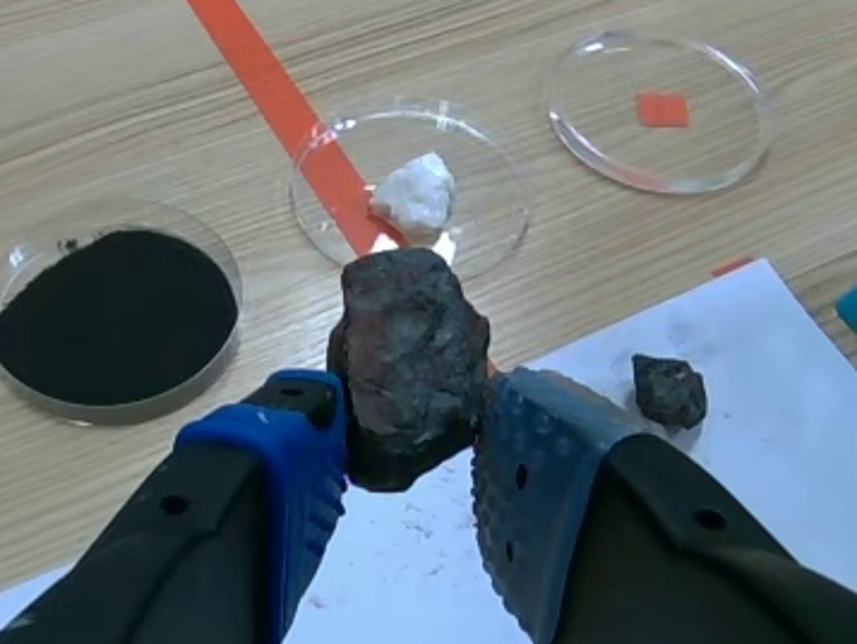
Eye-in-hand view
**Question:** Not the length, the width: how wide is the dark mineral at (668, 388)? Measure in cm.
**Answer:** 2.3 cm

